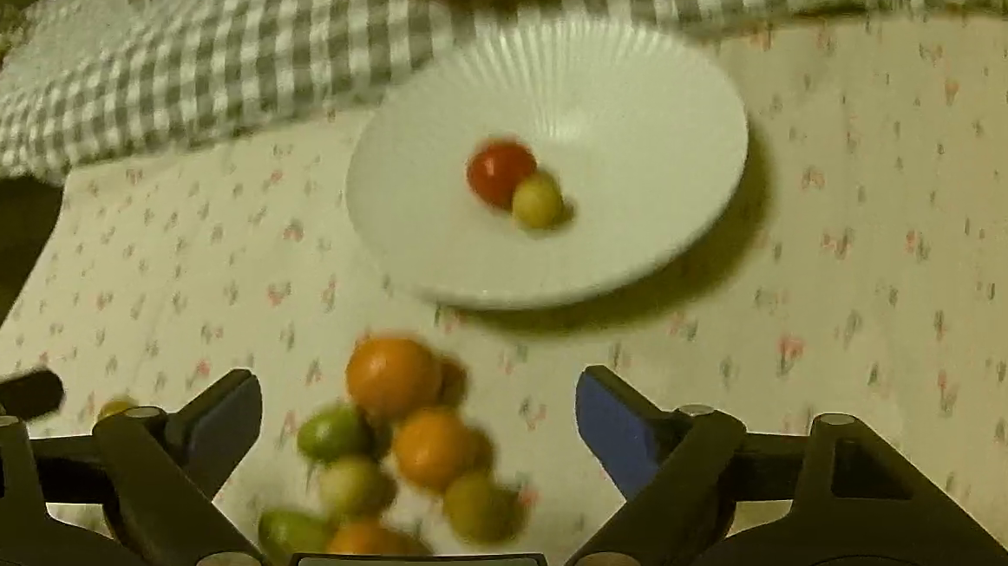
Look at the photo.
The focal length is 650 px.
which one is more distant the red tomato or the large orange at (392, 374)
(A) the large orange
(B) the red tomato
(B)
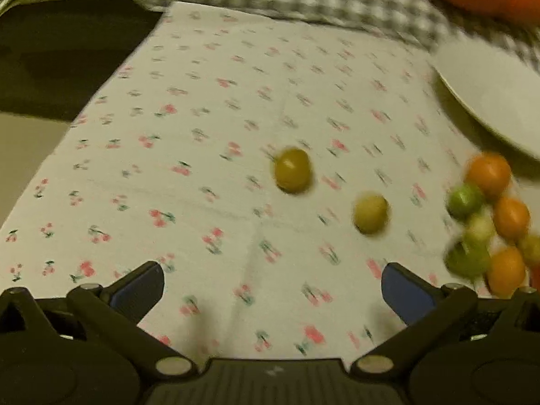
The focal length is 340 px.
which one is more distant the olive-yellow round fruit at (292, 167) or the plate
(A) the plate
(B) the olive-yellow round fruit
(A)
